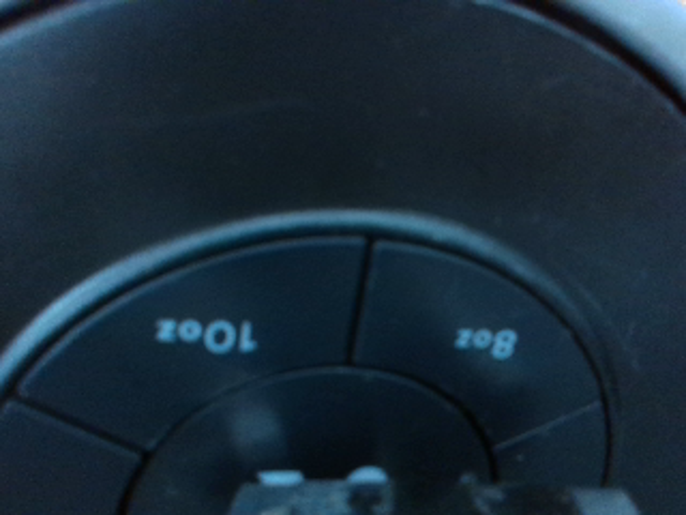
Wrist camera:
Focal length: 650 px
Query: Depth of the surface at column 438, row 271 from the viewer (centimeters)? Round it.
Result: 6 cm.
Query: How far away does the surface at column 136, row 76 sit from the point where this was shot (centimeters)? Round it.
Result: 5 cm.
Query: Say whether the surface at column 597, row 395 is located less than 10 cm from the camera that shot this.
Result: Yes.
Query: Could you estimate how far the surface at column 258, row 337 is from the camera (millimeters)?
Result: 58 mm.
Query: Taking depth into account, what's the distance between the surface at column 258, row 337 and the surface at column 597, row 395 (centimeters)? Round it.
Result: 4 cm.
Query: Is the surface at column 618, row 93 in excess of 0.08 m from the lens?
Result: No.
